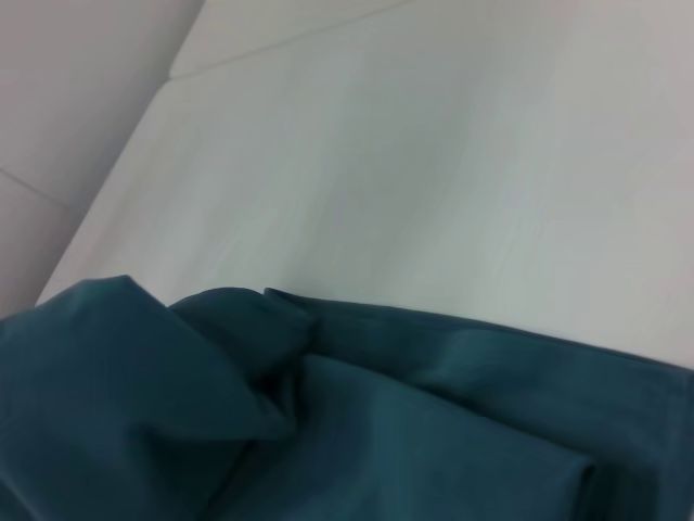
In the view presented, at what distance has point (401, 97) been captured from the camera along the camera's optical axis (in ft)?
1.547

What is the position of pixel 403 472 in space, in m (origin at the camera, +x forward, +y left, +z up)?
(0.286, -0.022, -0.091)

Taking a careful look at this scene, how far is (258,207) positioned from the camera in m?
0.540

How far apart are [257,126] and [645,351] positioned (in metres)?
0.442

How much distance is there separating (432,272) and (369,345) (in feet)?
0.176

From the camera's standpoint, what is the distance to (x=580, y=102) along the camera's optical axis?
352 millimetres

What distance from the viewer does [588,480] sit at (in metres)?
0.239

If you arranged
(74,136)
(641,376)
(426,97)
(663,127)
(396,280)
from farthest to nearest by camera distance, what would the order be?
(74,136), (426,97), (396,280), (663,127), (641,376)

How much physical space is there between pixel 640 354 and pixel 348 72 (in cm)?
36.1

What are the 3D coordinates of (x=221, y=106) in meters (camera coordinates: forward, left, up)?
(0.701, 0.140, 0.165)

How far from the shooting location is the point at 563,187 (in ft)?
1.087

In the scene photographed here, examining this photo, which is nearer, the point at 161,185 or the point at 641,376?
the point at 641,376

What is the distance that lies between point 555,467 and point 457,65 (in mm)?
288

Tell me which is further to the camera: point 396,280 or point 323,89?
point 323,89

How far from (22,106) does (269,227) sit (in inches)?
19.28

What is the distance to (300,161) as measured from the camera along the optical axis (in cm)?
53.0

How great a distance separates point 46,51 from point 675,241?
0.798 m

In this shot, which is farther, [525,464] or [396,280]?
[396,280]

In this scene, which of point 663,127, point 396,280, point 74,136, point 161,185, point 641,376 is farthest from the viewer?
point 74,136

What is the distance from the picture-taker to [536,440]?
257 mm

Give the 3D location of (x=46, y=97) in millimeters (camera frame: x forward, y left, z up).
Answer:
(836, 387, 209)

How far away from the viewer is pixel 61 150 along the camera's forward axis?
0.857 metres

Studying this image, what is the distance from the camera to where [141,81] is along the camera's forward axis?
0.906 m
